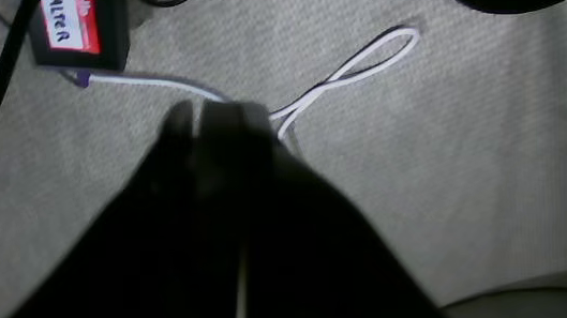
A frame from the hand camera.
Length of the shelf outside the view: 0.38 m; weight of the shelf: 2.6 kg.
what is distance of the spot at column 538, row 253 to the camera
Approximately 1.043 m

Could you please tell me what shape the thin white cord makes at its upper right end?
A narrow, elongated loop

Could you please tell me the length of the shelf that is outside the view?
0.38 m

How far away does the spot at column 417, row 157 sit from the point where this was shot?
Approximately 0.844 m

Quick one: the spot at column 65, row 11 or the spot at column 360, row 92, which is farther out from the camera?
The spot at column 360, row 92

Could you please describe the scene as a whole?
A grey, fabric-like surface is seen with a blurry dark shape rising from the bottom edge, probably part of the gripper. A thin white cord crosses the surface, and a dark box-like object with a label sits in the upper left corner. Parts of other dark items and cables show along the edges.

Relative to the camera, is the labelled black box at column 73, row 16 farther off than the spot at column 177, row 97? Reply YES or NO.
NO

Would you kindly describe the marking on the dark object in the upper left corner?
It has a red and white label with dark handwritten lettering on the white part.

